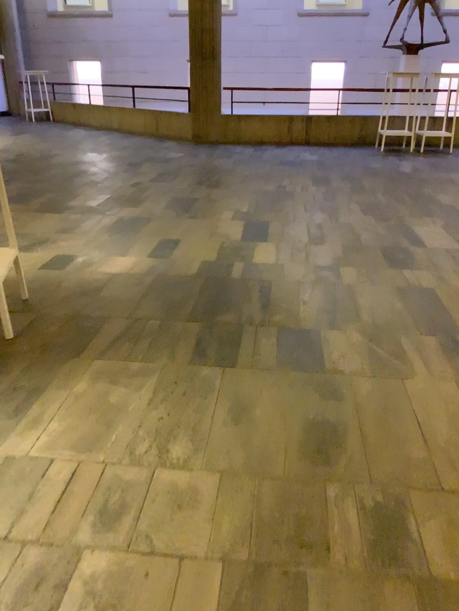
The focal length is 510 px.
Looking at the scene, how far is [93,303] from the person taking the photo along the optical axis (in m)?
2.68

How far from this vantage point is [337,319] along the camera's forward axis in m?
2.52

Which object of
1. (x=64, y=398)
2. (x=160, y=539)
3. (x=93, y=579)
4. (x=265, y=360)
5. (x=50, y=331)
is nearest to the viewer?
(x=93, y=579)

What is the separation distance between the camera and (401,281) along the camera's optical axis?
3012 millimetres

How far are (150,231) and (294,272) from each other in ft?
4.33

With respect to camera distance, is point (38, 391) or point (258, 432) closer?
point (258, 432)

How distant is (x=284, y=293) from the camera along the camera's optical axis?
111 inches

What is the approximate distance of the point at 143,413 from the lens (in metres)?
1.82

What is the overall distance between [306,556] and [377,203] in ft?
13.7

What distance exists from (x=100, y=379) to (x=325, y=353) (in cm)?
96

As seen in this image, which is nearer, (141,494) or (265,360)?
(141,494)

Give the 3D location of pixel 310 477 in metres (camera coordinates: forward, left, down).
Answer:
(1.52, -0.25, 0.54)

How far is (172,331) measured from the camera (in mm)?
2391

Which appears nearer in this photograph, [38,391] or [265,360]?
[38,391]

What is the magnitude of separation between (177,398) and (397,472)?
2.64ft

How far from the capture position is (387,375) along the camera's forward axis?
206cm

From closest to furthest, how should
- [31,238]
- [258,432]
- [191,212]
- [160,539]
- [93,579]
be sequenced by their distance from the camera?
[93,579] < [160,539] < [258,432] < [31,238] < [191,212]

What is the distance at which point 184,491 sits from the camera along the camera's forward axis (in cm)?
147

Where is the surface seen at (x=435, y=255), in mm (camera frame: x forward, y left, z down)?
(3467, -1411, -297)

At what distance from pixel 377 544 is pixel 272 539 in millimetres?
270

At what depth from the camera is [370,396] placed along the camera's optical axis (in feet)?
6.29

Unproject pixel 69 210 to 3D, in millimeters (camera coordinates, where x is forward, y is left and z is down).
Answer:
(4418, 1385, -774)

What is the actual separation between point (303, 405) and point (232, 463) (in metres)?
0.41
